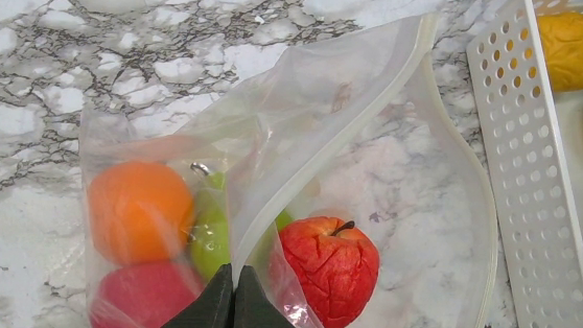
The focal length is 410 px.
Which side of the apple, left or right as the camera sees it, would you poke so that it slides closer to the green fruit near <212, 238>?
A: left
B: right
B
Which way, right or left in the camera's view, would the apple move if kicked on the side turned toward the red fruit near <139, 301>?
A: right
B: left
A
Pushing a blind up over this picture from the bottom, which disappears first: the green fruit near <212, 238> or the red fruit near <139, 301>?
A: the green fruit
B: the red fruit
B
